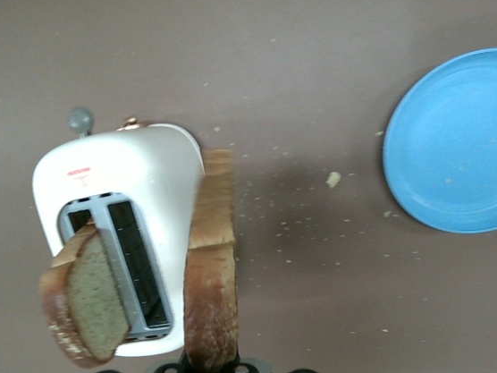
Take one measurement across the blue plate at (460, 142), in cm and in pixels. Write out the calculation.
Physical size ≈ 19.1 cm
Edge pixels: (450, 60), (450, 232)
Size in pixels = 232 - 60 = 172 px
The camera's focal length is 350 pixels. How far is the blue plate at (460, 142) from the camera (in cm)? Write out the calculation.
Distance from the camera = focal length × physical size / size in pixels = 350 × 19.1 / 172 = 38.9 cm
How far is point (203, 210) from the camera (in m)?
0.148
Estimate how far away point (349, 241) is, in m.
0.450
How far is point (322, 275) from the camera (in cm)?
46.9
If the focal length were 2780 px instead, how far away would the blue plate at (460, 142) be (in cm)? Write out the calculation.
Distance from the camera = focal length × physical size / size in pixels = 2780 × 19.1 / 172 = 308.7 cm
